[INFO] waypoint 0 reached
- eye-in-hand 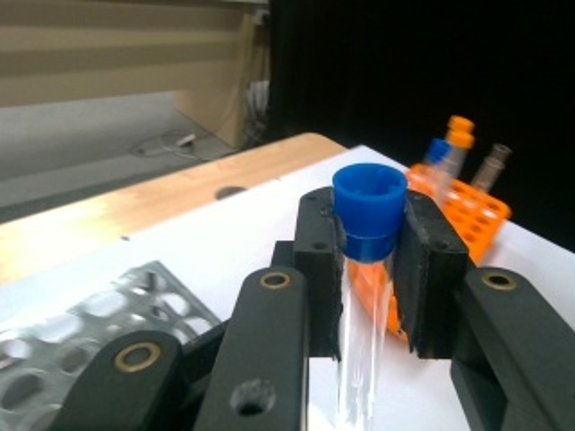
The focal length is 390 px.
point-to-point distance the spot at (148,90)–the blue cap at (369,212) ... 166.5 cm
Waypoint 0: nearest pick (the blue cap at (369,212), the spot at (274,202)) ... The blue cap at (369,212)
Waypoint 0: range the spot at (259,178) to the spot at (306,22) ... 103.3 cm
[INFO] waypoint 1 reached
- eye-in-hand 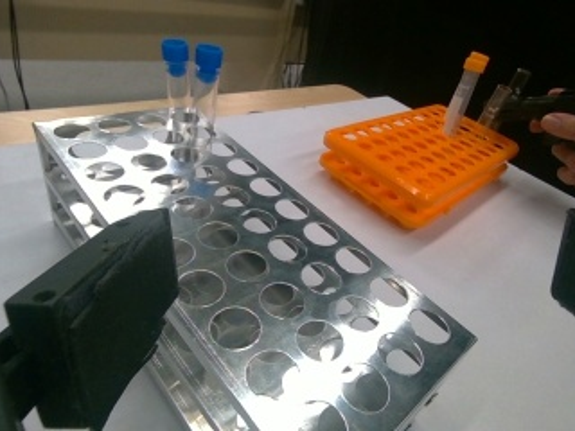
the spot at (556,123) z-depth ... 37.5 cm
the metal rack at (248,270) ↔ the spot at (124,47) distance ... 155.6 cm
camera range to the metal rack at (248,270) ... 17.3 cm
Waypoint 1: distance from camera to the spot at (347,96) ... 67.2 cm
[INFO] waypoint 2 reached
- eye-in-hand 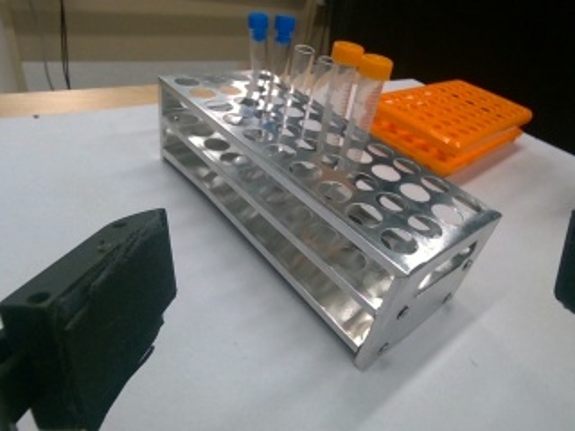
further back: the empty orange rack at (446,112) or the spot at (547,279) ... The empty orange rack at (446,112)
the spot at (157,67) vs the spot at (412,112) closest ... The spot at (412,112)
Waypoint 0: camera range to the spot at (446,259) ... 7.4 cm
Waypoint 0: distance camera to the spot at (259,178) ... 52.9 cm
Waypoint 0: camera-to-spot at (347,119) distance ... 142.0 cm
